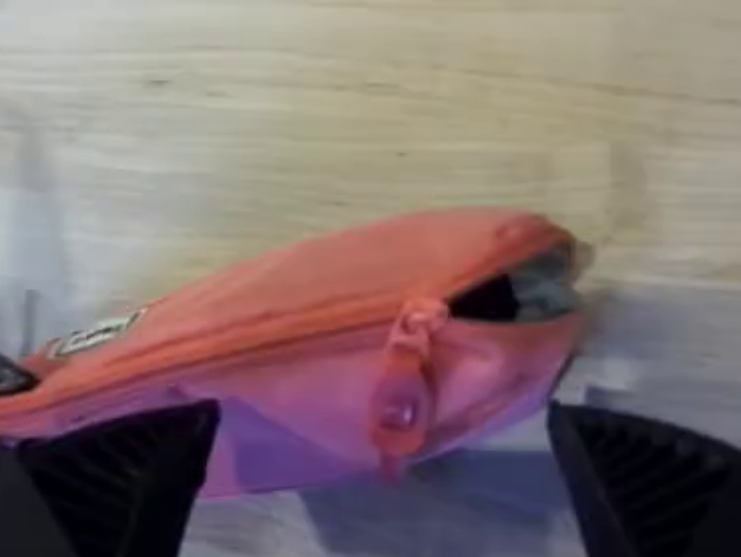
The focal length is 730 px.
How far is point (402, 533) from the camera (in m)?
0.28
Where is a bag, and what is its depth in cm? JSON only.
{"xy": [378, 340], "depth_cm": 20.0}
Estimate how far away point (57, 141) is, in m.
0.34
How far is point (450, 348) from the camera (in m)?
0.20
